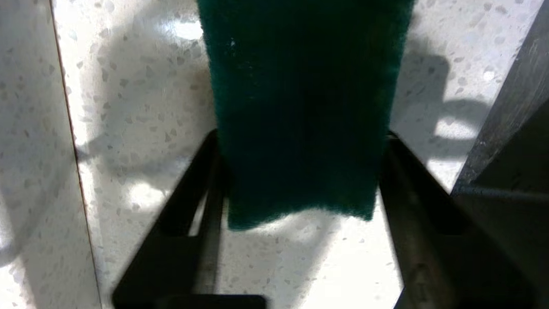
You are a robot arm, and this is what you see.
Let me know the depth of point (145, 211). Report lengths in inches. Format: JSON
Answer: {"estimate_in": 5.5}
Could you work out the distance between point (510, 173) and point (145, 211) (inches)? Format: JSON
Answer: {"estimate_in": 16.2}
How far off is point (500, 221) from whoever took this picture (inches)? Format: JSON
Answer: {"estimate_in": 14.1}
